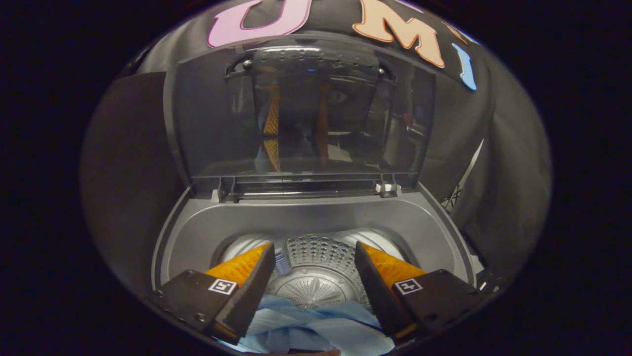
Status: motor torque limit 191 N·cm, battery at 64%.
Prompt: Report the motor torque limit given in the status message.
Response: 191 N·cm

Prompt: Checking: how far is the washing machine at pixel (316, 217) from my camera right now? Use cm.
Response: 22.3

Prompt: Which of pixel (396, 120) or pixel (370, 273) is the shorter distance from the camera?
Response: pixel (370, 273)

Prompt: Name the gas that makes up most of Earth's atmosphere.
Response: Nitrogen

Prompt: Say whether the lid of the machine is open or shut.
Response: Open

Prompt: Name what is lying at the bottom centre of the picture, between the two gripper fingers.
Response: It is a piece of light blue cloth.

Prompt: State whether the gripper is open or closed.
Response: The gripper is open.

